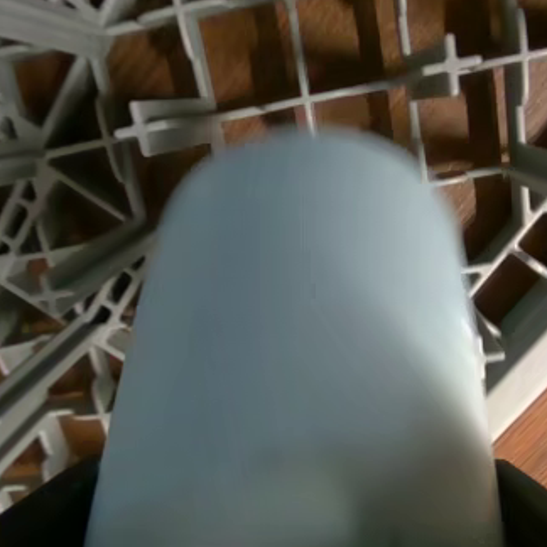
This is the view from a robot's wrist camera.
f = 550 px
Q: Any blue cup in view?
A: yes
